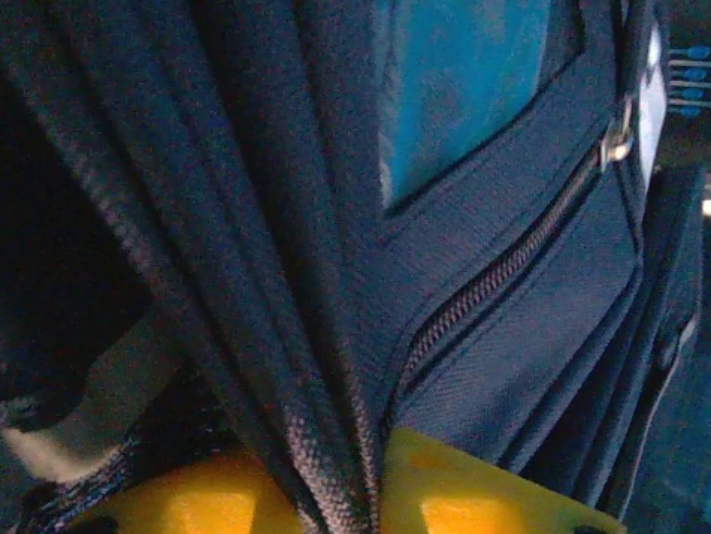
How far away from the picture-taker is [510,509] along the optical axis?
69mm

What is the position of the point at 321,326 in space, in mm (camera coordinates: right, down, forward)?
(-4, 8, 76)

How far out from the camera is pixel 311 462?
69mm

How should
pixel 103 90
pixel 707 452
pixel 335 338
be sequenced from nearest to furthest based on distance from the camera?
pixel 103 90 < pixel 335 338 < pixel 707 452

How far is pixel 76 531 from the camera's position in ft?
0.20

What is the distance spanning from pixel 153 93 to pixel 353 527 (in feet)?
0.18

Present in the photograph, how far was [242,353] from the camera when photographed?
6.7 cm

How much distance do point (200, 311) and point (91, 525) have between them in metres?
0.03

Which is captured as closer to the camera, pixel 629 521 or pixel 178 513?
pixel 178 513

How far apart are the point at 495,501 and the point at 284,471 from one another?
0.03 meters

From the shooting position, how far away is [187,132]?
0.06 metres

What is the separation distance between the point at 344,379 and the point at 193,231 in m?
0.03

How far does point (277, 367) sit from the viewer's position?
67mm

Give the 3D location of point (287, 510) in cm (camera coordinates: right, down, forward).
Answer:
(-0.8, 2.8, 6.7)

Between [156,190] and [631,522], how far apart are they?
2.689 feet

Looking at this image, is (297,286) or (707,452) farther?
(707,452)

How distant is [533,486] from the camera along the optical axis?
73mm

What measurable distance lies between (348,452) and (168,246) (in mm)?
34

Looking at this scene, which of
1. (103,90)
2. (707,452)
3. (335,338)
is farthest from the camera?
(707,452)

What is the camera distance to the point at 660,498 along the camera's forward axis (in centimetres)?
71.8

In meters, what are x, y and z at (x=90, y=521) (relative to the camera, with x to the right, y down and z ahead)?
(-0.029, 0.028, 0.063)

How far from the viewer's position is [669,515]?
71.2 cm
